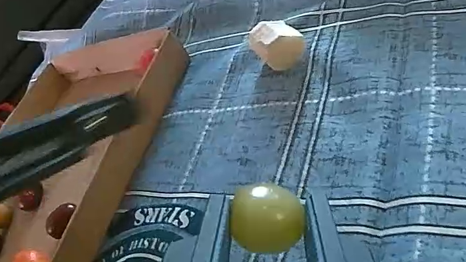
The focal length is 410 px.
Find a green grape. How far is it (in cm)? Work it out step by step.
Pixel: (267, 221)
Edge pixels: (267, 183), (267, 253)
Span in pixels = 253 - 183 = 70 px
Real span ≈ 2.0 cm
Depth = focal length · real span / span in pixels = 410 · 2.0 / 70 = 11.7 cm
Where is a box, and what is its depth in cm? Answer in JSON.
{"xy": [103, 67], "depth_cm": 40.1}
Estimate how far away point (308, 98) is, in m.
0.256
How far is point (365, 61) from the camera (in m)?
0.251
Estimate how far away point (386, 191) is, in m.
0.188
